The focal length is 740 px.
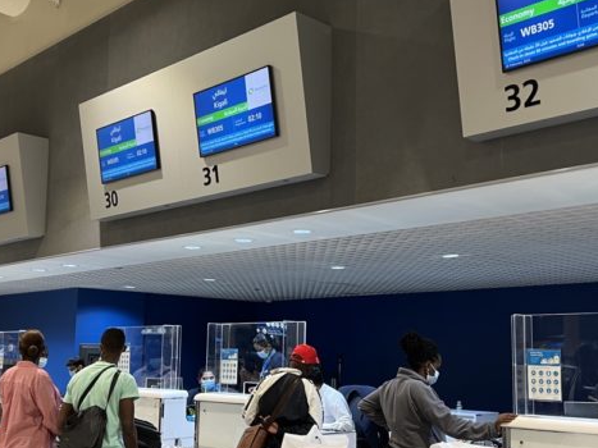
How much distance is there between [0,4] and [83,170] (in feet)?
8.52

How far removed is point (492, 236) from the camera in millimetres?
5849

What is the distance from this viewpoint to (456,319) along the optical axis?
1126cm

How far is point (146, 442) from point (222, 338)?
1.53 m

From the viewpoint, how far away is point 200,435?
6045 millimetres

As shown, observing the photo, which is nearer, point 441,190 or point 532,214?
point 441,190

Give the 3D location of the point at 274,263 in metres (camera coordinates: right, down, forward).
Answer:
(-0.26, 0.43, 8.00)

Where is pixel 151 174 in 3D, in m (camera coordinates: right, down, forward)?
(-1.14, -0.38, 5.76)

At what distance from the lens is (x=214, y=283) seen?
420 inches

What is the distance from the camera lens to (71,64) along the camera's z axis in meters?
7.20

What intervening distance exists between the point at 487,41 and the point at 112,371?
2.72 meters

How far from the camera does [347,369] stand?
12.8m

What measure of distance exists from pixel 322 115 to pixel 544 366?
199cm

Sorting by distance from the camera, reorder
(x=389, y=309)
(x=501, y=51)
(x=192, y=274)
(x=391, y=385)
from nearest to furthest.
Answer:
1. (x=501, y=51)
2. (x=391, y=385)
3. (x=192, y=274)
4. (x=389, y=309)

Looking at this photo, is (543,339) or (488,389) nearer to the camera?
(543,339)

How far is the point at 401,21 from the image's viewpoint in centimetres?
428

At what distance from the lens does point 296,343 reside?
18.3 feet

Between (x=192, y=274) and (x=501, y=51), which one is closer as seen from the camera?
(x=501, y=51)

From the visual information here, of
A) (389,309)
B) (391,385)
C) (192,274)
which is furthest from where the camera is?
(389,309)

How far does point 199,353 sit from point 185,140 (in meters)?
9.07

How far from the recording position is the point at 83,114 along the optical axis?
6420 millimetres

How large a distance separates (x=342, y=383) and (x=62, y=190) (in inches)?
292

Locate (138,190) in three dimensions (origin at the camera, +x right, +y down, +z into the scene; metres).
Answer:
(-1.27, -0.26, 5.88)
